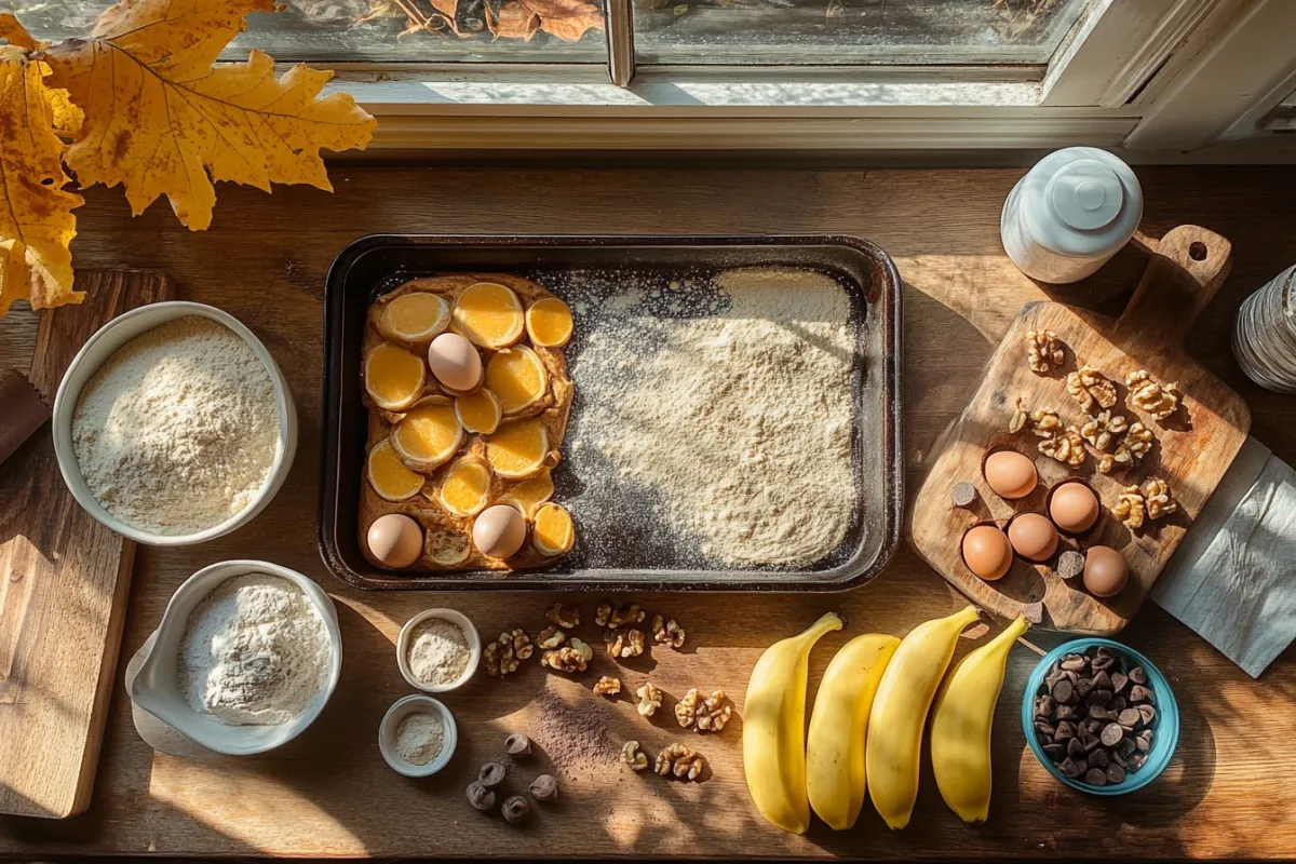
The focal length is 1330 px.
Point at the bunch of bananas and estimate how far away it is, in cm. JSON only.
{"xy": [873, 723], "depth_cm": 101.9}
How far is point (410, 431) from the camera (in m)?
1.053
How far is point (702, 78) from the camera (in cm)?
105.2
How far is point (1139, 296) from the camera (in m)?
1.056
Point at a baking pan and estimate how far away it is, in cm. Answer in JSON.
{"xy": [583, 504], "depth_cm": 105.9}
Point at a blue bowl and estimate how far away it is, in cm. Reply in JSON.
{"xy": [1159, 725], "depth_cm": 101.0}
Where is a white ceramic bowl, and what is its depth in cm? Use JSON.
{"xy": [92, 365], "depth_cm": 102.3}
